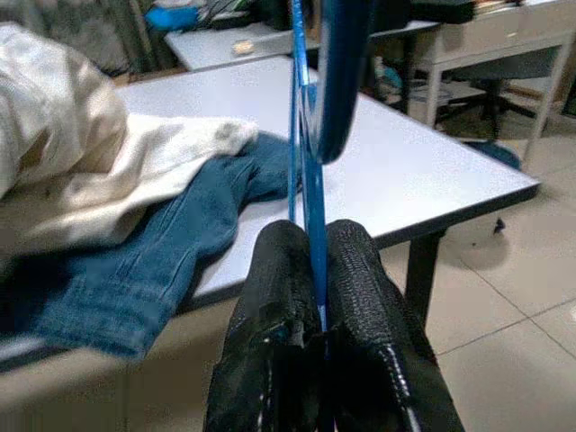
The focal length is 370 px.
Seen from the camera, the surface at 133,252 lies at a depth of 28 cm.
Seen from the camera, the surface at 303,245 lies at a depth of 8 cm.
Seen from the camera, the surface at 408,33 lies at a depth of 98 cm.
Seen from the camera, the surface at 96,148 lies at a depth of 31 cm.
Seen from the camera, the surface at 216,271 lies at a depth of 28 cm.
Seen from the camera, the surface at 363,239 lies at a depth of 8 cm.
